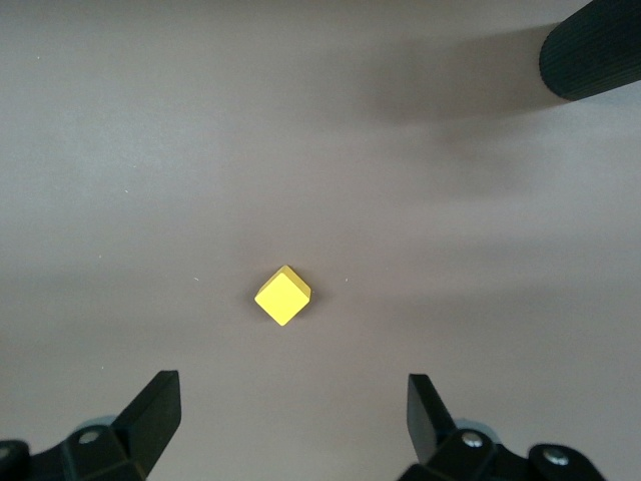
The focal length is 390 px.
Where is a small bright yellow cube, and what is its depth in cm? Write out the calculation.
Pixel: (285, 293)
Opposite edges: (267, 312), (301, 278)
Size in the image = √((301 - 267)² + (312 - 278)²) = 48 px
Real size ≈ 6.0 cm
Distance from the camera = focal length × real size / size in the image = 390 × 6.0 / 48 = 48.8 cm
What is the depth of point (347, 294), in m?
0.52
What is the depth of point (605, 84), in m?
0.41
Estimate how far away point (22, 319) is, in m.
0.53
